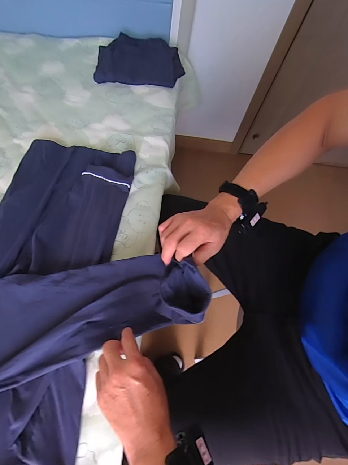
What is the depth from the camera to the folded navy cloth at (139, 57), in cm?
83.0
